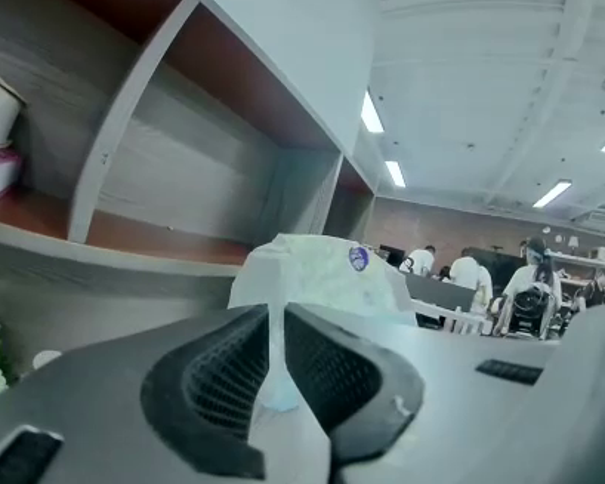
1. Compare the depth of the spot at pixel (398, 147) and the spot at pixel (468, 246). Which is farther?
The spot at pixel (468, 246) is the farther one.
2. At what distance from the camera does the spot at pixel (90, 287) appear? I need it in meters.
Looks like 0.21 meters.
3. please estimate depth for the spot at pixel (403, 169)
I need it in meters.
I'd estimate 4.05 meters.
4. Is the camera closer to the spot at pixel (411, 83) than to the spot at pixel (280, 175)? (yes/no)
No.
